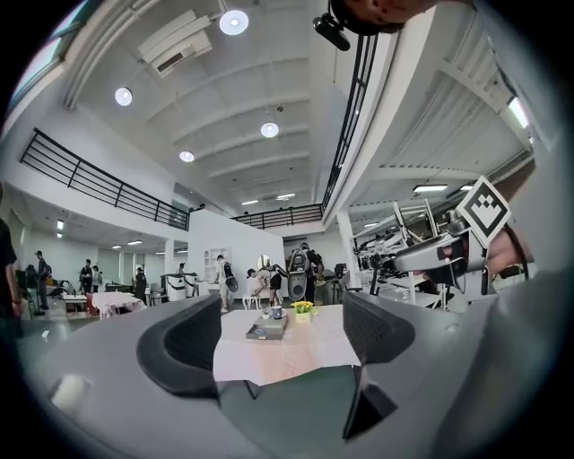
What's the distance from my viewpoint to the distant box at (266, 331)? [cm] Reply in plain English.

It's 79 centimeters away.

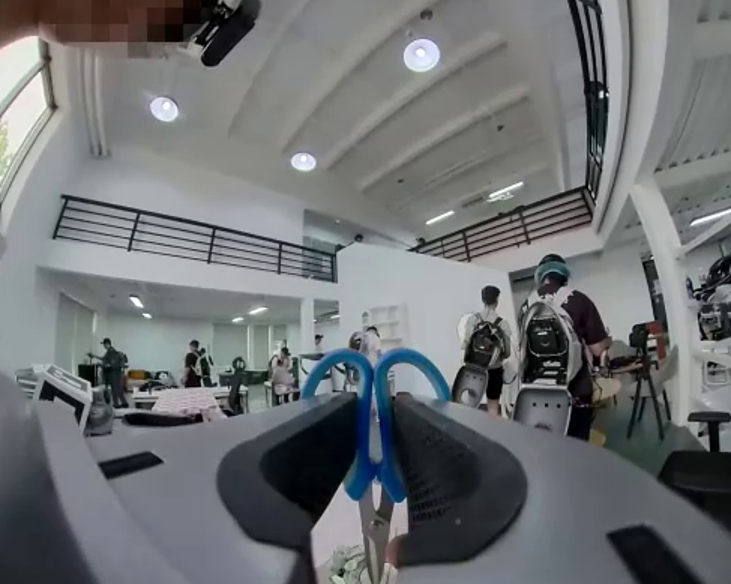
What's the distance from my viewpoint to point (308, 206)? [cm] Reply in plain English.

It's 559 centimeters away.

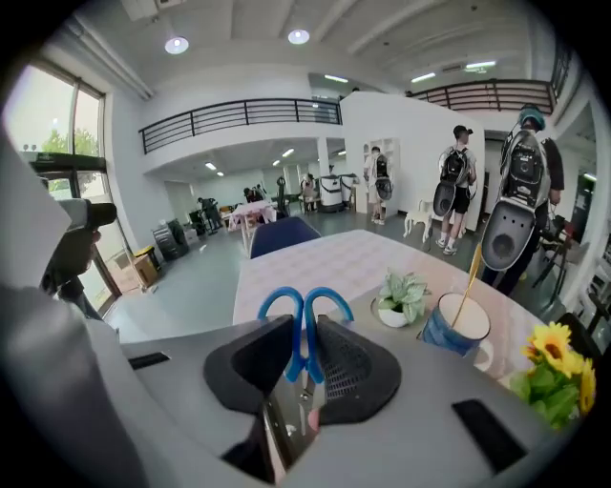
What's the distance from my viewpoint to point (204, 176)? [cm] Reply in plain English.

It's 503 centimeters away.

